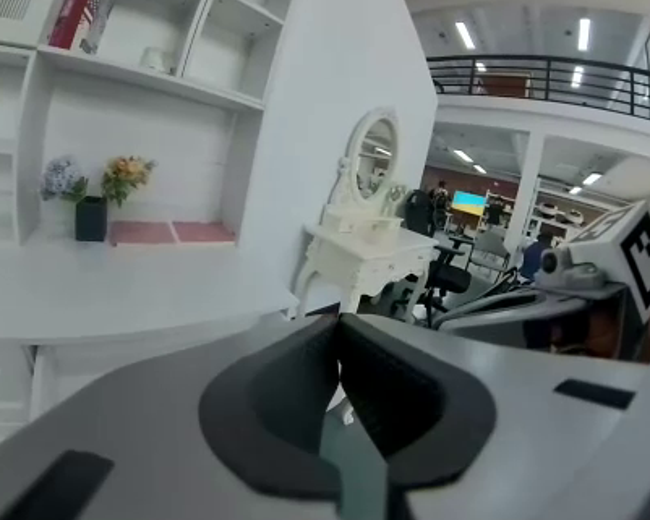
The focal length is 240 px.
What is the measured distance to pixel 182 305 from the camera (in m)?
0.53

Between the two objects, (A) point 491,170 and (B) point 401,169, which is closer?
(B) point 401,169

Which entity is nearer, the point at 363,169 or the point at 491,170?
the point at 363,169

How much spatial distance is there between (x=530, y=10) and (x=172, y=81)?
18.116ft

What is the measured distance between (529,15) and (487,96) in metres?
1.91

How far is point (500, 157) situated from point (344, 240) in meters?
5.25

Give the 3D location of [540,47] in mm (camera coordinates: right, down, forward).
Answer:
(4026, -3628, 2397)

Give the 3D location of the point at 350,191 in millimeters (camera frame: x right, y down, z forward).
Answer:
(165, -430, 1503)

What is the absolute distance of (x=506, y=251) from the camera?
285.3 centimetres

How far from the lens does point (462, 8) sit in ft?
8.26

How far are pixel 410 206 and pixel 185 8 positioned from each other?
6.676 feet

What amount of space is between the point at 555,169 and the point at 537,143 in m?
1.66

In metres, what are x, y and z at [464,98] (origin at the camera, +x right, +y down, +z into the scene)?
(2.380, -2.627, 3.128)

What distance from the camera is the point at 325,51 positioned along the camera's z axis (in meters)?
0.96

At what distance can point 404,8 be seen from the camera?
115.9 centimetres

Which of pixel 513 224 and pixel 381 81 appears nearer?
pixel 381 81

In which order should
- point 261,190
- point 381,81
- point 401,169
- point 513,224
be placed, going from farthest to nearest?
point 513,224
point 401,169
point 381,81
point 261,190

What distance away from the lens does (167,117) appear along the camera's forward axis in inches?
28.05

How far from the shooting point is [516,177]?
4.35 m

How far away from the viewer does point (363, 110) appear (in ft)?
4.40

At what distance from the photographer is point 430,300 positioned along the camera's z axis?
2.18 metres

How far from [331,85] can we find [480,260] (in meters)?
2.94

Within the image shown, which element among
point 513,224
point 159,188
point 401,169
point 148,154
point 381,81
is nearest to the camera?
point 148,154
